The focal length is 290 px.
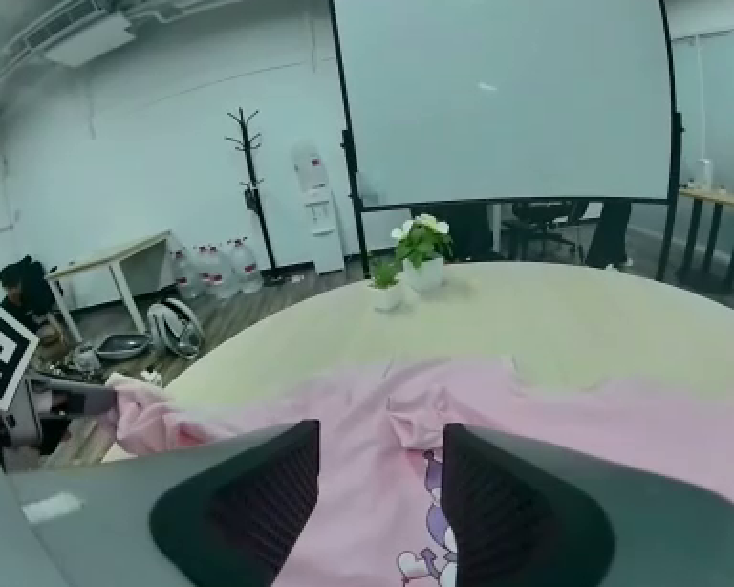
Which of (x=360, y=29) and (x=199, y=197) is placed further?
(x=199, y=197)

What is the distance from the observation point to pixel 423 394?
11.77 inches

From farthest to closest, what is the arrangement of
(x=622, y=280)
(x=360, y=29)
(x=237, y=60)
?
(x=237, y=60) > (x=360, y=29) > (x=622, y=280)

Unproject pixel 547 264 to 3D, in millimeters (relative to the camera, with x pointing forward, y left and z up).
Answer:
(606, -424, 66)

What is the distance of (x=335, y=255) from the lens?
2.883 meters

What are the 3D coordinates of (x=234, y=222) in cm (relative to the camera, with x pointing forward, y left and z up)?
(278.3, 136.0, 71.3)

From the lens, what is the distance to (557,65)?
668 millimetres

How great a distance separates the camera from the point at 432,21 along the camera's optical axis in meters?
0.730

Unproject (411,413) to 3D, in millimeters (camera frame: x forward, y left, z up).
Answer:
(279, -44, -123)

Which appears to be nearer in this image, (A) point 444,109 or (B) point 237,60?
(A) point 444,109

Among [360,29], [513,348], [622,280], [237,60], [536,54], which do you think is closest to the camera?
[513,348]

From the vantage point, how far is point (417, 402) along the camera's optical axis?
29.1 centimetres

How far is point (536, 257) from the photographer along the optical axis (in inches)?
96.22

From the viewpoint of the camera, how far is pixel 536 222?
2.595 meters

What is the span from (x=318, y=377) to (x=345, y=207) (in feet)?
8.752

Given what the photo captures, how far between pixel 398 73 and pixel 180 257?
2899mm

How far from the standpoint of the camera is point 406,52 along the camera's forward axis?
2.658 ft

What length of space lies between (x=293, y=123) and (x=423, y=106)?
6.949 ft

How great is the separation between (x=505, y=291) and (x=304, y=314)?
39.3 centimetres

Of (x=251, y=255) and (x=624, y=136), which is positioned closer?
(x=624, y=136)

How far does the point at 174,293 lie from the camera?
2965mm

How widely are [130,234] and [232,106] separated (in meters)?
1.803

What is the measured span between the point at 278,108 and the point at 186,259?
1809 millimetres
